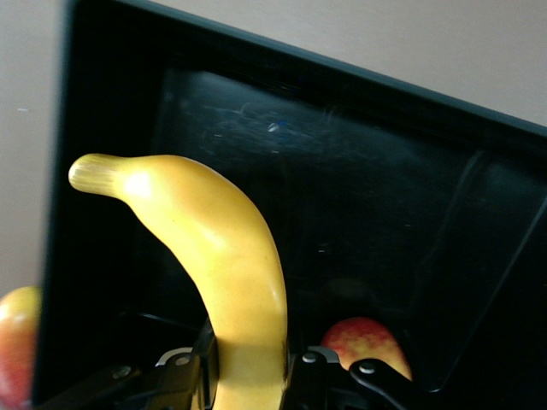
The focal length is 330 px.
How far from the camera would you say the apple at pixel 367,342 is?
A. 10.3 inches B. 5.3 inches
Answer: A
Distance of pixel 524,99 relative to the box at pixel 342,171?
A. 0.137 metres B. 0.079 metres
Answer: A
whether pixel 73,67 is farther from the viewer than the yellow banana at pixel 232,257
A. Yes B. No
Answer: A
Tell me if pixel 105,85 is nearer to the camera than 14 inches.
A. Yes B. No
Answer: A
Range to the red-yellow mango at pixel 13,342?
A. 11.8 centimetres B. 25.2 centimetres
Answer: B
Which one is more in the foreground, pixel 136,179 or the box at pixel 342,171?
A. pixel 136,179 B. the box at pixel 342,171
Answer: A
